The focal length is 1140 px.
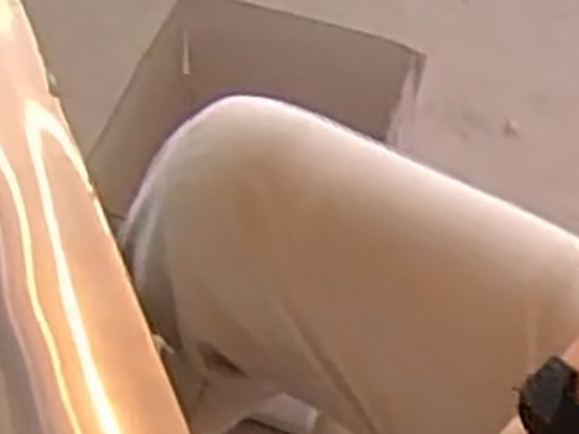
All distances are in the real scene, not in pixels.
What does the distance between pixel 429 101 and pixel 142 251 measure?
0.70m

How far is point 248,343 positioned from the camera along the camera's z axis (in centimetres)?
58.1

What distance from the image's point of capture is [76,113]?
118.0cm

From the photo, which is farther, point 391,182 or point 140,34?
point 140,34

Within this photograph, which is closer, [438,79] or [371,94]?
[371,94]

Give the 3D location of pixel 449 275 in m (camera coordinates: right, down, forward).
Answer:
(0.074, 0.027, 0.537)

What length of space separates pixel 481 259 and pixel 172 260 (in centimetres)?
16.0

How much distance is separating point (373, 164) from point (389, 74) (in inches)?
16.34

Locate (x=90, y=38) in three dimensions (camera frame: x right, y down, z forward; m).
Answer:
(-0.218, -0.195, 1.245)

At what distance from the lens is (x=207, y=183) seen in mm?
576

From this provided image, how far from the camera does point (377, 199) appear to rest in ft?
1.81

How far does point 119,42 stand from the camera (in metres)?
1.26

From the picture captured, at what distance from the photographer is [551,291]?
1.698 feet

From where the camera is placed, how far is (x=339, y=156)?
0.57 m

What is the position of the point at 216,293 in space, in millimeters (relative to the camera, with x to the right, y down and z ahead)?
(-38, 39, 582)

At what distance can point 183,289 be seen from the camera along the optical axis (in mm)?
590

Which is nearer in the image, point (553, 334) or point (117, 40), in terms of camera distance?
point (553, 334)

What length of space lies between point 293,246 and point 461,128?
730mm

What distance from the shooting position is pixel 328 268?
55.7 cm

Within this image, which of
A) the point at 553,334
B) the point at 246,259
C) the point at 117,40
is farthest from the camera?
the point at 117,40

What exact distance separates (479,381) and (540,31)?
91.1 centimetres

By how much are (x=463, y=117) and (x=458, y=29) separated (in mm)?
140

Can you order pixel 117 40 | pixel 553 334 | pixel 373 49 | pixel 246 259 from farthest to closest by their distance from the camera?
pixel 117 40
pixel 373 49
pixel 246 259
pixel 553 334
